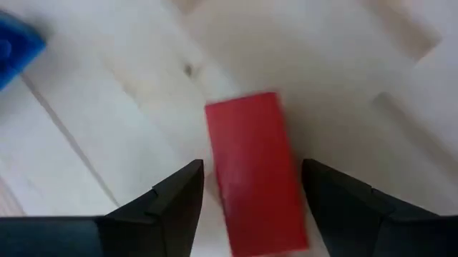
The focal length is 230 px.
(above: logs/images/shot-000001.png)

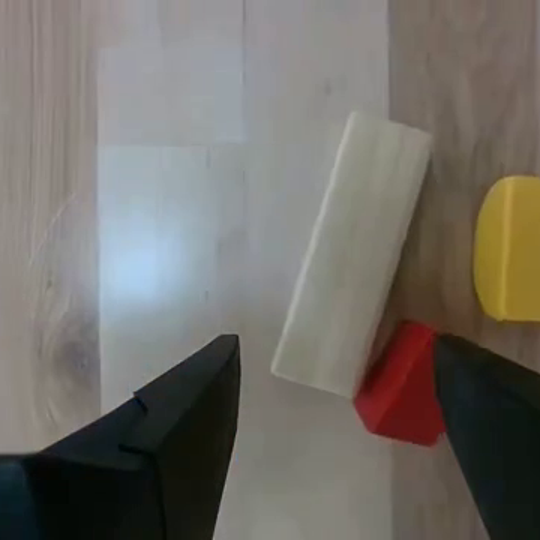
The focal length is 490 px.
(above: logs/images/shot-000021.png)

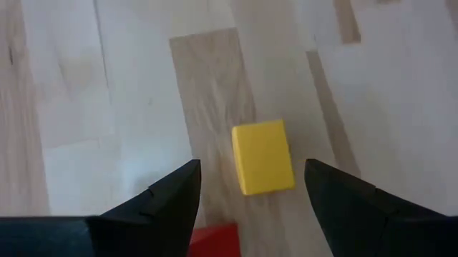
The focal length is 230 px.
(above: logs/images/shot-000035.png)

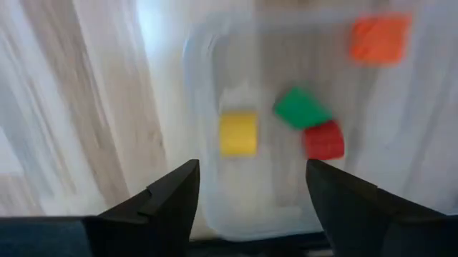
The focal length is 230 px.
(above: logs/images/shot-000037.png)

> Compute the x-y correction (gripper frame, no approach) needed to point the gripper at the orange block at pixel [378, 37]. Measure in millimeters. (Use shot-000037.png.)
91mm to the right / 62mm up
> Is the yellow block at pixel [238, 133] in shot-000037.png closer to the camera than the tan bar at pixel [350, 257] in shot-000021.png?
no
